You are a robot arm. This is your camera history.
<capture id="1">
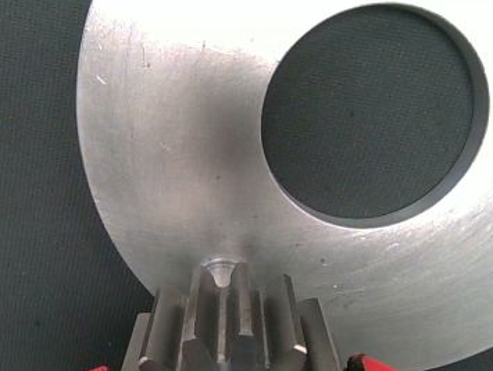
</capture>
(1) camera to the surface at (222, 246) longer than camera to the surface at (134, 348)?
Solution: yes
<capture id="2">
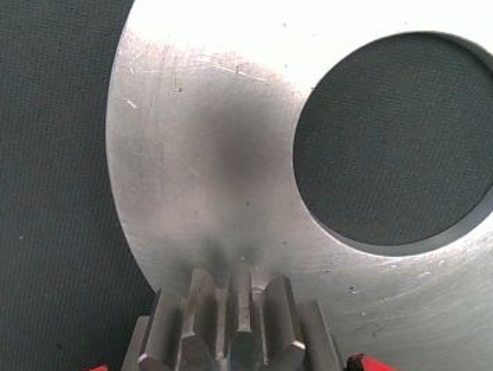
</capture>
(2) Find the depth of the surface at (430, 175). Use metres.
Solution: 0.133
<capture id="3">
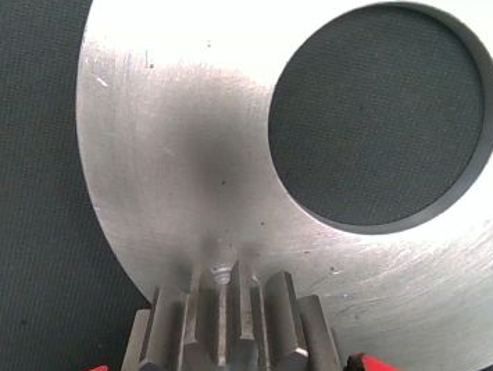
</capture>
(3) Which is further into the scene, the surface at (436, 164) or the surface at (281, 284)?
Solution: surface at (436, 164)
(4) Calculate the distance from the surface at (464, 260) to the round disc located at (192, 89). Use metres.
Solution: 0.075
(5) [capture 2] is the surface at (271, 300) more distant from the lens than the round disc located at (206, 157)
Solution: no
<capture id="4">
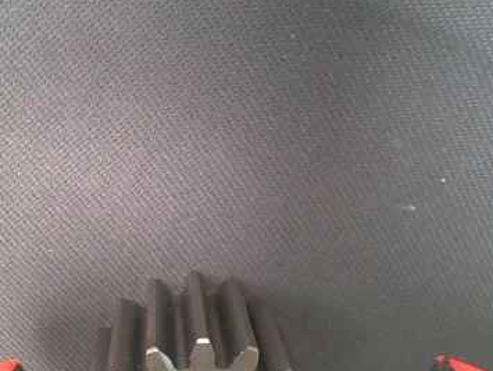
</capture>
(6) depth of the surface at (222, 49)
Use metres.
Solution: 0.098
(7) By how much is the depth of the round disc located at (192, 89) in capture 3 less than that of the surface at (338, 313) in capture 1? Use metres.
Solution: 0.020
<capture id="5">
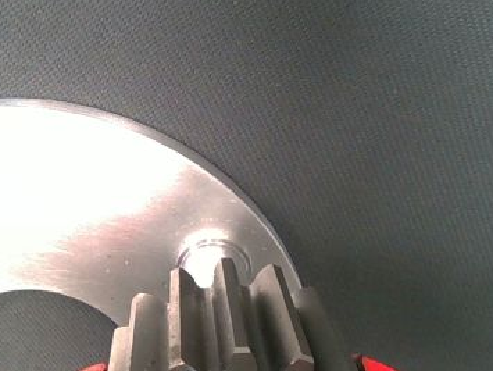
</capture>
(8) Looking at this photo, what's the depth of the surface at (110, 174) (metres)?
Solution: 0.112
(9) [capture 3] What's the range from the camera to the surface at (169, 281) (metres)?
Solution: 0.129
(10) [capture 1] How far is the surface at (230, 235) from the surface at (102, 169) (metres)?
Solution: 0.035
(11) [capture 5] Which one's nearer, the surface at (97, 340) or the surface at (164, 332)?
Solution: surface at (164, 332)
